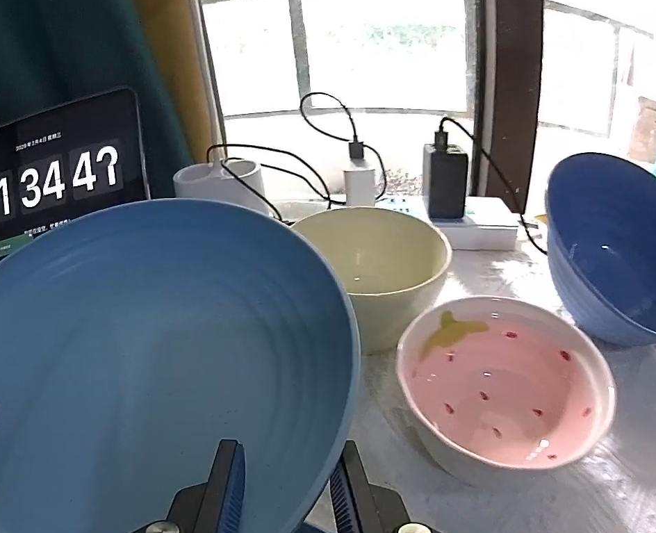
What's the camera depth reading for the pink strawberry bowl @ (507, 393)?
9.5 inches

In this picture, how far from the camera is the dark blue bowl @ (632, 254)?
11.8 inches

From where this photo was taken, how far away is the cream bowl @ (375, 268)?
13.3 inches

Which has the larger distance to the camera, the light blue ridged plate @ (132, 372) or the point at (225, 497)?
The light blue ridged plate @ (132, 372)

What's the spatial distance between the point at (591, 384) and the pink strawberry bowl @ (507, 393)?
2.3 inches

The point at (591, 384): more than 10 inches from the lens or not?
Nope

whats closer to the camera the point at (270, 461) or the point at (109, 217)
The point at (270, 461)

